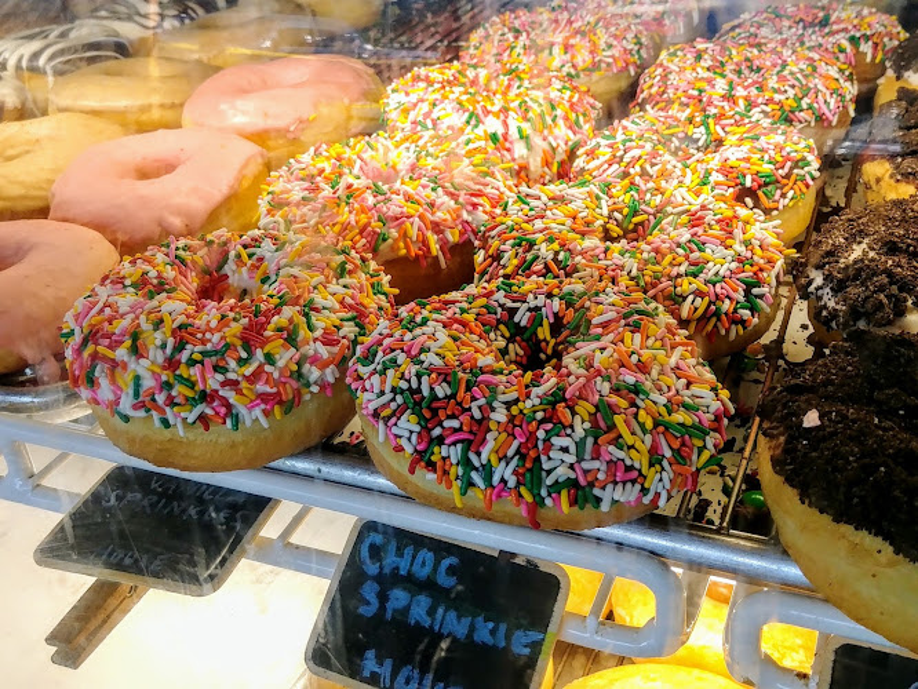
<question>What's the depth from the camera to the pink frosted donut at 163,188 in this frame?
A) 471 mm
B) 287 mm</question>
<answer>A) 471 mm</answer>
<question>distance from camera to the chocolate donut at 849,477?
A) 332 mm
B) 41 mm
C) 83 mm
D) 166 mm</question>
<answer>A) 332 mm</answer>
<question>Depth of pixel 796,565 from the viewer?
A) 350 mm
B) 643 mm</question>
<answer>A) 350 mm</answer>
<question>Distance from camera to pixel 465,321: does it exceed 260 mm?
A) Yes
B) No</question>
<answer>A) Yes</answer>
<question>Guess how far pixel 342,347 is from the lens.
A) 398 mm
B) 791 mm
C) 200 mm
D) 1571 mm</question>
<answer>A) 398 mm</answer>
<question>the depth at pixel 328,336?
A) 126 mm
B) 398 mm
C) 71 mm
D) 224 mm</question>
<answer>B) 398 mm</answer>
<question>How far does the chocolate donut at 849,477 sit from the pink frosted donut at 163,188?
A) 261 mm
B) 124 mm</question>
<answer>A) 261 mm</answer>
